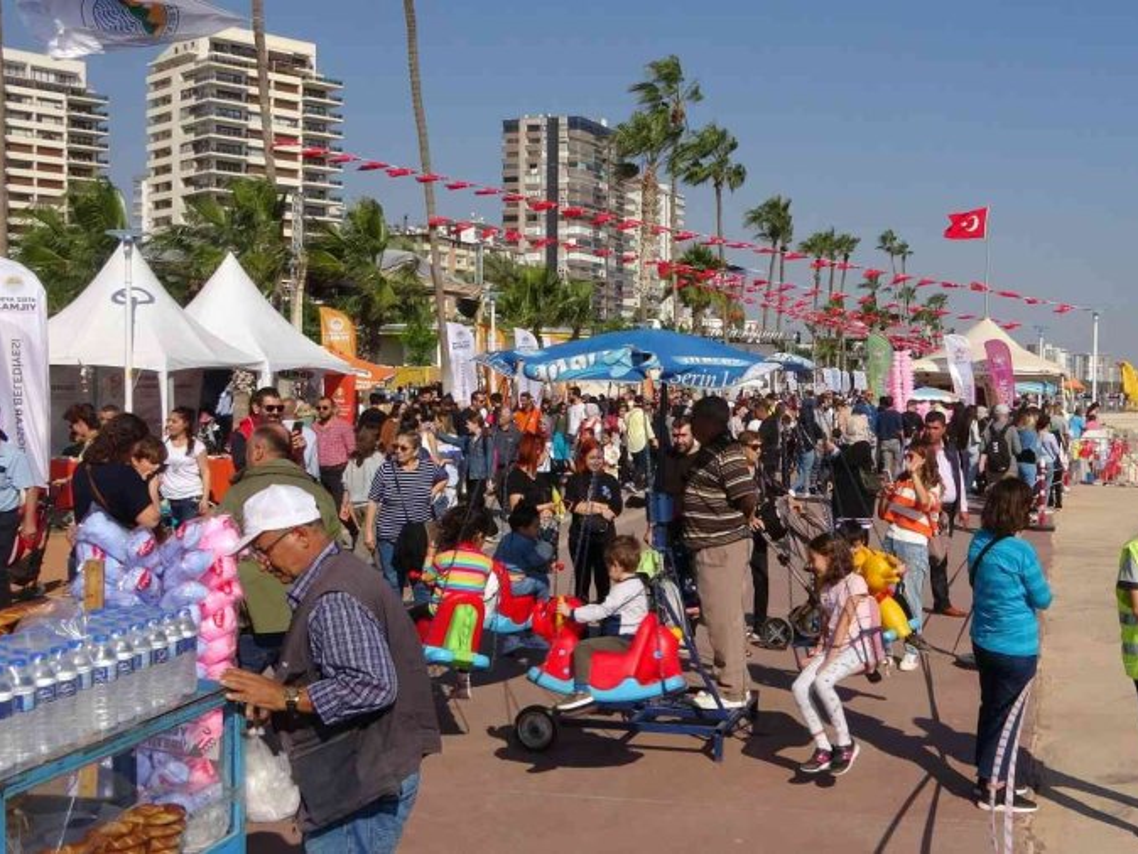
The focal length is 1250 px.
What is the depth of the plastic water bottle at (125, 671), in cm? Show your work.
Endpoints: (122, 634), (128, 721)
Real size ≈ 25.2 cm
Apparent size = sqrt((128 - 122)^2 + (721 - 634)^2) = 87 px
Distance from the camera = focal length * real size / apparent size = 1250 * 25.2 / 87 = 362.1 cm
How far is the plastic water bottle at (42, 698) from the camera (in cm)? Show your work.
Endpoints: (42, 653), (48, 753)
Real size ≈ 26.6 cm
Apparent size = sqrt((48 - 42)^2 + (753 - 653)^2) = 100 px
Distance from the camera = focal length * real size / apparent size = 1250 * 26.6 / 100 = 332.5 cm
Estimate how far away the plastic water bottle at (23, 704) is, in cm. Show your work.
Endpoints: (19, 658), (30, 759)
Real size ≈ 26.4 cm
Apparent size = sqrt((30 - 19)^2 + (759 - 658)^2) = 102 px
Distance from the camera = focal length * real size / apparent size = 1250 * 26.4 / 102 = 323.5 cm
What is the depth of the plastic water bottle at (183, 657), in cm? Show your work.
Endpoints: (182, 611), (184, 698)
Real size ≈ 27.1 cm
Apparent size = sqrt((184 - 182)^2 + (698 - 611)^2) = 87 px
Distance from the camera = focal length * real size / apparent size = 1250 * 27.1 / 87 = 389.4 cm
